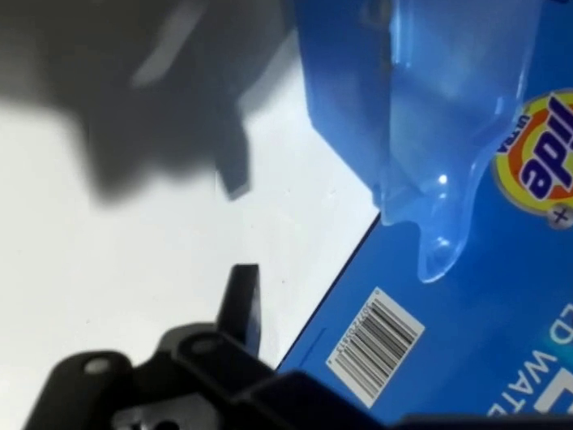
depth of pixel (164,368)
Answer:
11.6cm.
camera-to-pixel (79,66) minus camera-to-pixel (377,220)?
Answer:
-11.4cm.
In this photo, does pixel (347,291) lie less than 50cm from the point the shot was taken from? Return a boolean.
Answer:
True
